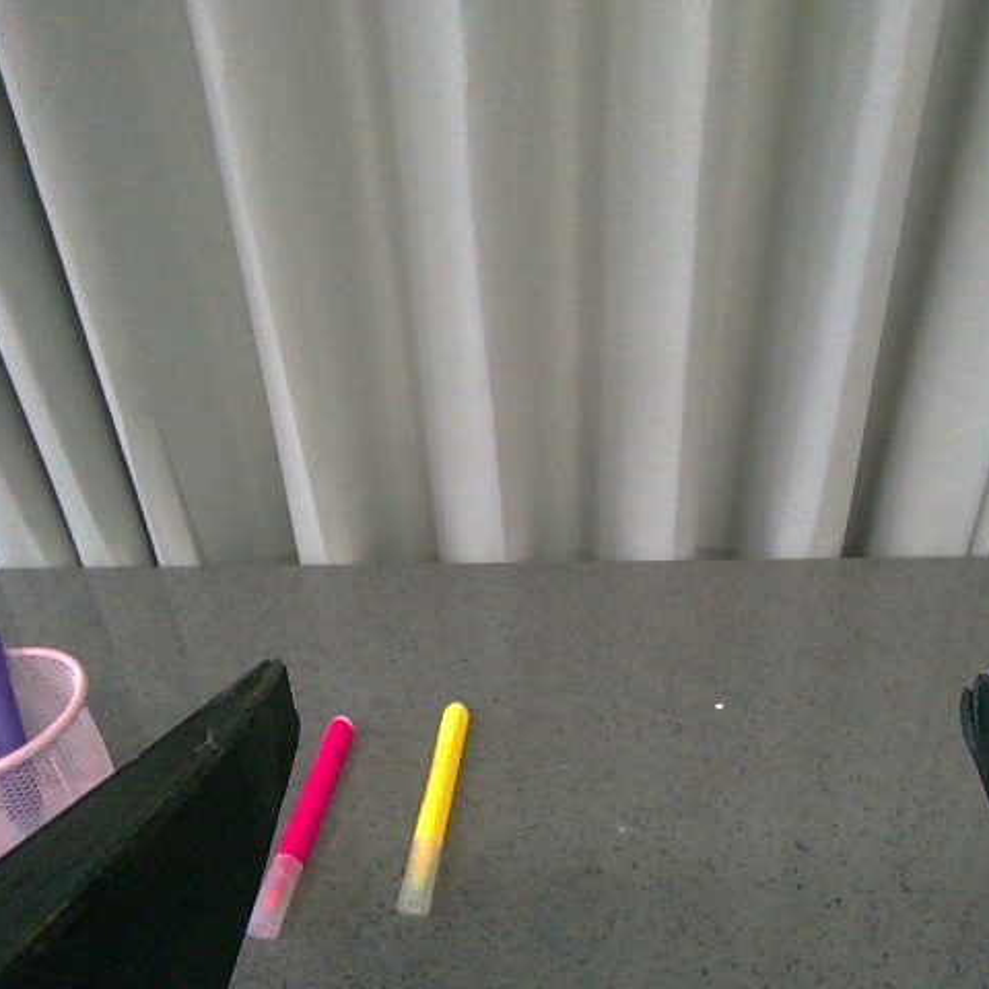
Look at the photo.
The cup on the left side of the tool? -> yes
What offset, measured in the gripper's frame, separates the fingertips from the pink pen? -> left 13.4 cm / down 28.3 cm / forward 20.6 cm
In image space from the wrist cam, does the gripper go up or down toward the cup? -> down
